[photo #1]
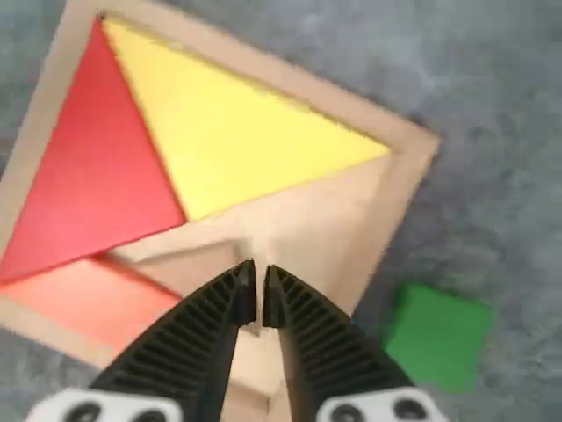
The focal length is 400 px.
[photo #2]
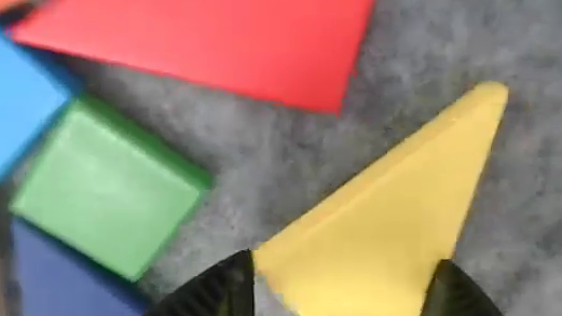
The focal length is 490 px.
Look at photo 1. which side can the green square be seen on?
right
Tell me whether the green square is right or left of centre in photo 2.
left
